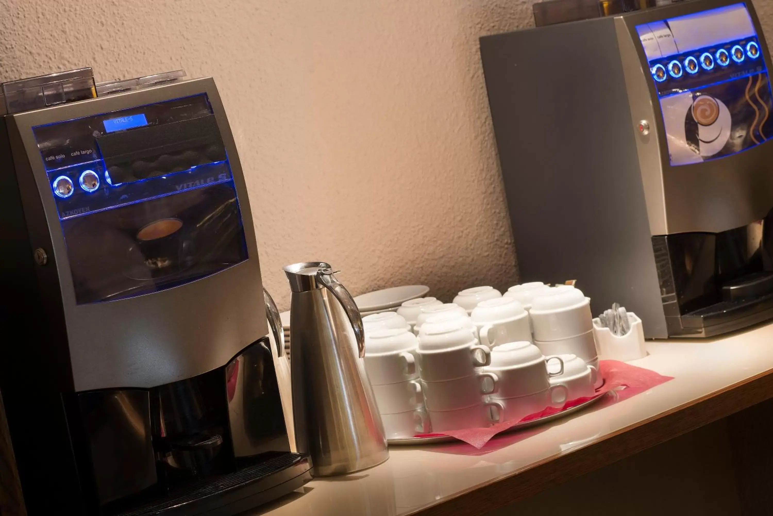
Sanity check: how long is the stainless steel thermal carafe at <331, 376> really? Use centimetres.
27 cm.
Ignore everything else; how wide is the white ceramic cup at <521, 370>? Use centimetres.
7 cm.
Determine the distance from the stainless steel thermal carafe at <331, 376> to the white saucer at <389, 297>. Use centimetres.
40 cm.
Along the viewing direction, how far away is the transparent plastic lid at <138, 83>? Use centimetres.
166 cm.
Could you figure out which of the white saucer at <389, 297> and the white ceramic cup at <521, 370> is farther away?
The white saucer.
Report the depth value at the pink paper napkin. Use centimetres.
183 cm.
